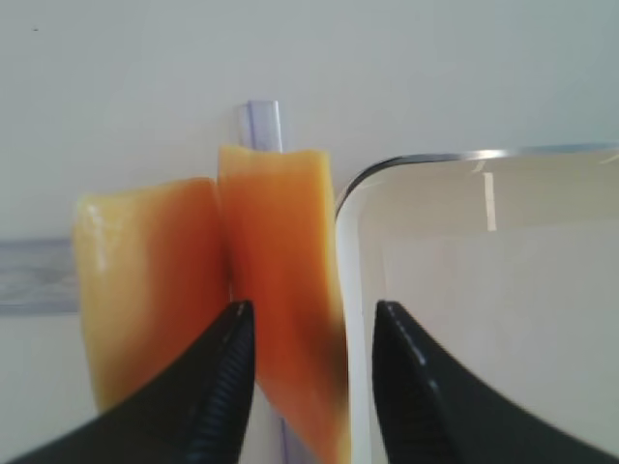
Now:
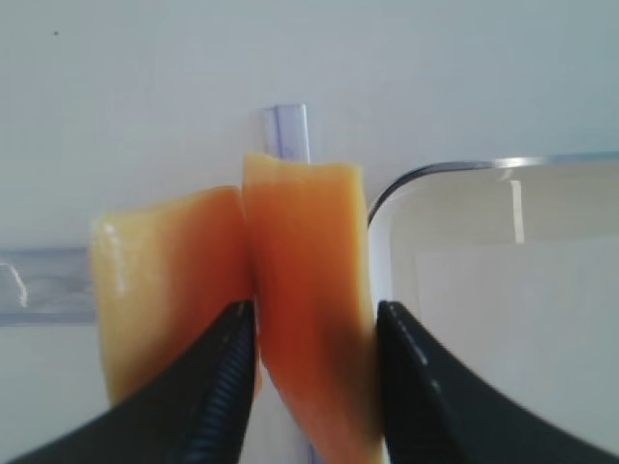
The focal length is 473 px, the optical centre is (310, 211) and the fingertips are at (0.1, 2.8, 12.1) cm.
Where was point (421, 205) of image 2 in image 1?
[389, 196]
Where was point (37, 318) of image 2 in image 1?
[14, 310]
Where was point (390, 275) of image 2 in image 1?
[358, 264]
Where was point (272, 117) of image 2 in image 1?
[246, 113]
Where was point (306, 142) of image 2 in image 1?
[278, 137]
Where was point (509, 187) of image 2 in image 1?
[481, 178]
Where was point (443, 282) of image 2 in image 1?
[410, 270]
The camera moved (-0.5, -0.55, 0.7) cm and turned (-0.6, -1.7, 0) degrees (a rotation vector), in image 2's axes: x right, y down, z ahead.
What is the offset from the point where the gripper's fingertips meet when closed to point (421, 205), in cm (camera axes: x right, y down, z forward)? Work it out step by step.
In image 1: (389, 196)
Lens distortion: small
With the camera's turn undone = (389, 196) rotated by (0.6, 1.7, 0) degrees = (404, 191)
Shift in x = 404 - 421 = -17 px
Pixels from centre = 404 - 310 = 94 px
Depth = (focal length * move right - pixels from centre * move ahead) / shift = (473 * (-0.5) - 94 * 0.7) / (-17) = (-236.5 - 65.8) / (-17) = -302.3 / (-17) = 17.8 cm
Right of the camera = (x - centre x) * depth / focal length = (421 - 310) * 17.8 / 473 = 4.2 cm
Down from the camera = (y - centre y) * depth / focal length = (205 - 211) * 17.8 / 473 = -0.2 cm
Offset = (right, down, depth) - fingertips = (4.2, -0.2, 17.8) - (0.1, 2.8, 12.1) = (4.1, -3.0, 5.7) cm
Would closing now pinch that exact spot? no
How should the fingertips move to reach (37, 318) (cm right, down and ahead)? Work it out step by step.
In image 1: (14, 310)
Lens distortion: small
With the camera's turn undone = (14, 310) rotated by (0.6, 1.7, 0) degrees = (34, 303)
Shift in y = 303 - 318 = -15 px
Pixels from centre = 303 - 211 = 92 px
Depth = (focal length * move down - pixels from centre * move ahead) / shift = (473 * (-0.55) - 92 * 0.7) / (-15) = (-260.15 - 64.4) / (-15) = -324.55 / (-15) = 21.6 cm
Right of the camera = (x - centre x) * depth / focal length = (37 - 310) * 21.6 / 473 = -12.5 cm
Down from the camera = (y - centre y) * depth / focal length = (318 - 211) * 21.6 / 473 = 4.9 cm
Offset = (right, down, depth) - fingertips = (-12.5, 4.9, 21.6) - (0.1, 2.8, 12.1) = (-12.6, 2.1, 9.5) cm
Would closing now pinch that exact spot? no
